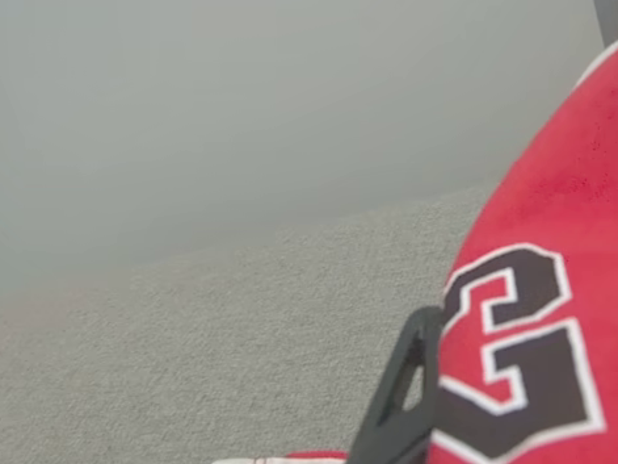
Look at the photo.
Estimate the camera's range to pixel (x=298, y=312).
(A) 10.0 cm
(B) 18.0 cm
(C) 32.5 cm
C
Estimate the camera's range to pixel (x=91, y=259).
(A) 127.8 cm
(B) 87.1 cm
B
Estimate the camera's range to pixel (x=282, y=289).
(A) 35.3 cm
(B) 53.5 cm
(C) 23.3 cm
A
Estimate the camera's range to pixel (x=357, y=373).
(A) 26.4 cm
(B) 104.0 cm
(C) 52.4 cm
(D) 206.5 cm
A
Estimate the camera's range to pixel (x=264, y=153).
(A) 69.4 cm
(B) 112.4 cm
A
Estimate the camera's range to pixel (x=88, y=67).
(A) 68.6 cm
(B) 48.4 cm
A
